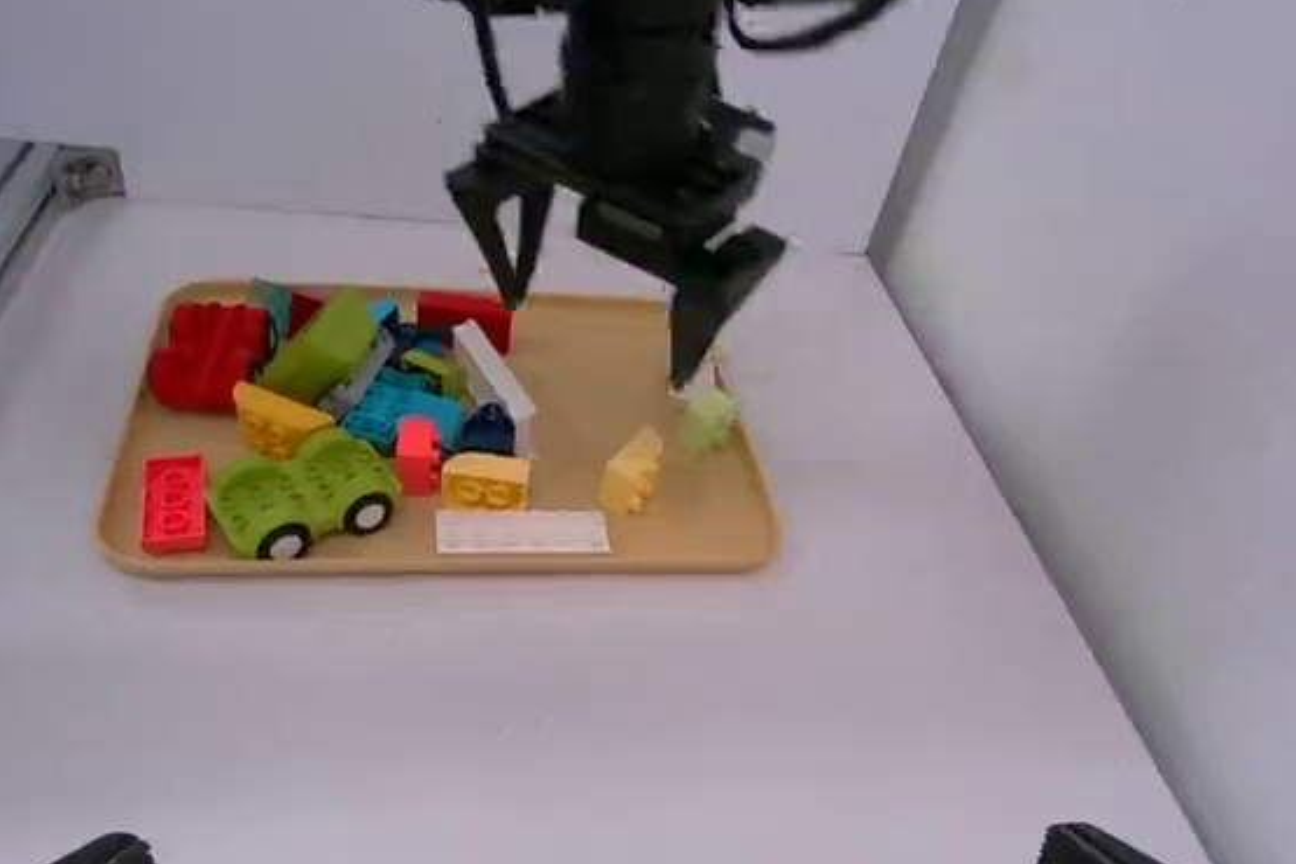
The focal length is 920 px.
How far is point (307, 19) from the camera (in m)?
0.631
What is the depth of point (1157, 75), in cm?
52.8
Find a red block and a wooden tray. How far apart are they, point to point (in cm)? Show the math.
Red block: at (173, 521), depth ≈ 48.0 cm
Wooden tray: at (587, 358), depth ≈ 64.9 cm
Gap in the image plane ≈ 24.7 cm
Depth gap = 64.9 - 48.0 = 16.9 cm
Total distance = sqrt(gap in the image plane^2 + depth gap^2) = sqrt(24.7^2 + 16.9^2) = 29.9 cm
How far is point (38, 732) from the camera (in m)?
0.402
